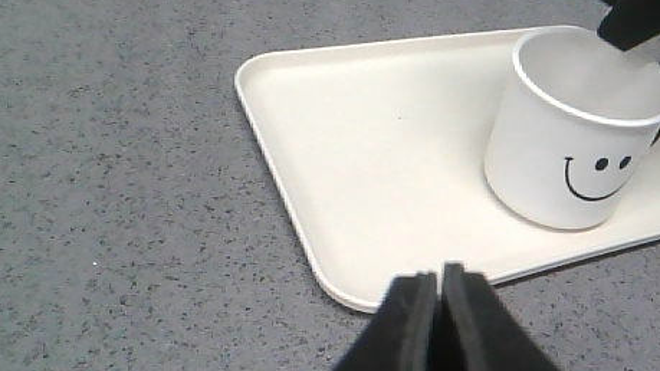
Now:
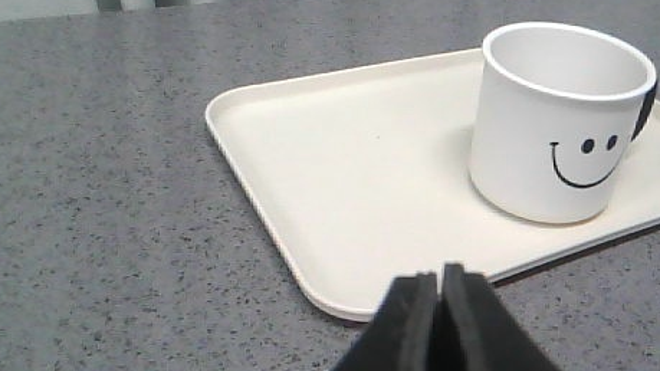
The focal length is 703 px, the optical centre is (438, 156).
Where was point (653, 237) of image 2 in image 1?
[652, 251]
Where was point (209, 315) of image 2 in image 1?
[226, 289]
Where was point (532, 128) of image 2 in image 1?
[550, 141]
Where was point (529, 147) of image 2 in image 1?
[545, 158]
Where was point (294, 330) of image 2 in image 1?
[303, 312]
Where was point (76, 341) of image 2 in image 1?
[103, 303]
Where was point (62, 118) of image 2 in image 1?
[97, 66]
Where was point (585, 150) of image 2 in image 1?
[598, 167]
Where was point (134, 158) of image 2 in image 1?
[164, 117]
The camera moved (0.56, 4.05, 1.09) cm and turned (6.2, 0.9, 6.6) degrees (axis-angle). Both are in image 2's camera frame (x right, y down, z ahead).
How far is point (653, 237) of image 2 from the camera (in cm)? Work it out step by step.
Match in image 1: (652, 251)
Lens distortion: small
Without the rotation = (652, 251) rotated by (-6.2, -0.9, -6.6) degrees = (658, 304)
Shift in y = 304 - 237 = 67 px
Pixels from centre = 304 - 156 = 148 px
Depth = (focal length × move down - pixels from centre × move ahead) / shift = (703 × 4.05 - 148 × 1.09) / 67 = (2847.15 - 161.32) / 67 = 2685.83 / 67 = 40.1 cm
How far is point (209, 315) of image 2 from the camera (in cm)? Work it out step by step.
Match in image 1: (226, 289)
Lens distortion: small
Without the rotation = (226, 289) rotated by (-6.2, -0.9, -6.6) degrees = (229, 396)
Shift in y = 396 - 315 = 81 px
Pixels from centre = 396 - 156 = 240 px
Depth = (focal length × move down - pixels from centre × move ahead) / shift = (703 × 4.05 - 240 × 1.09) / 81 = (2847.15 - 261.6) / 81 = 2585.55 / 81 = 31.9 cm
